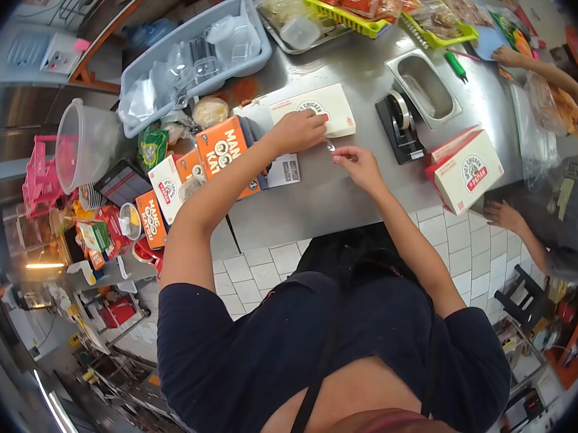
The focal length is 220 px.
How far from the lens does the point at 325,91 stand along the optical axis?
0.440 meters

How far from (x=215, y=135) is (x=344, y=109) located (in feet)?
0.937

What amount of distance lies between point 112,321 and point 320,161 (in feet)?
9.275

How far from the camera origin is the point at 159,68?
20.30 inches

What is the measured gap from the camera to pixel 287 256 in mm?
1368

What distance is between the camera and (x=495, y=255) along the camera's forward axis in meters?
1.170

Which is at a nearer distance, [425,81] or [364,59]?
[425,81]

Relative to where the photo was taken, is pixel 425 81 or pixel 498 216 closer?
pixel 425 81

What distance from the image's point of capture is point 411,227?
346mm

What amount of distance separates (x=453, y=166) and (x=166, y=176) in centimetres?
70.5

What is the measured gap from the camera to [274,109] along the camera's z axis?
46.4 cm

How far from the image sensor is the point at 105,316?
74.08 inches

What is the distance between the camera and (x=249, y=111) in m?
0.539

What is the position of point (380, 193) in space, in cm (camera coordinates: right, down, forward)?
(16.4, -4.1, 37.2)

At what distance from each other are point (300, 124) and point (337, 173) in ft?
0.781

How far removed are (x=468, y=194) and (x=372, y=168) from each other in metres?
0.224

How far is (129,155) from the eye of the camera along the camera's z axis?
2.037 feet

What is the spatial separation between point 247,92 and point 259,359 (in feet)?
1.921

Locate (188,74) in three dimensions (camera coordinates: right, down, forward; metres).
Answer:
(-0.271, -0.381, 0.465)

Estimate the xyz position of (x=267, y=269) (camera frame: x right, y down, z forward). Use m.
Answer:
(-0.149, 0.363, 1.496)
